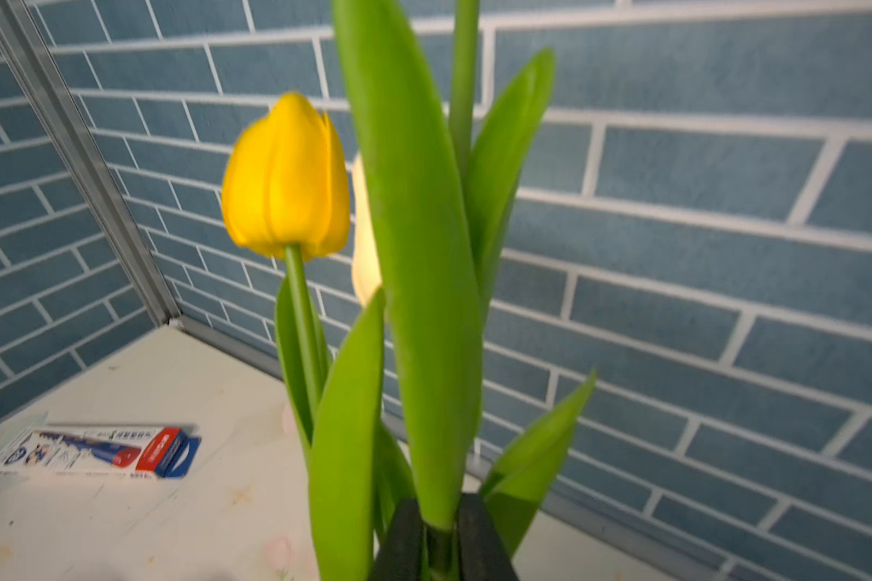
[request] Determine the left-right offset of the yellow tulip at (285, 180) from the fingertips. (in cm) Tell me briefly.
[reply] 4.1 cm to the left.
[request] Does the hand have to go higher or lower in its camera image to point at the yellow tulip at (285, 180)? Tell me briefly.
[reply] Direction: up.
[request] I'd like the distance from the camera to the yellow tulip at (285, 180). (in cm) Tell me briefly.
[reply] Roughly 10.2 cm from the viewpoint.
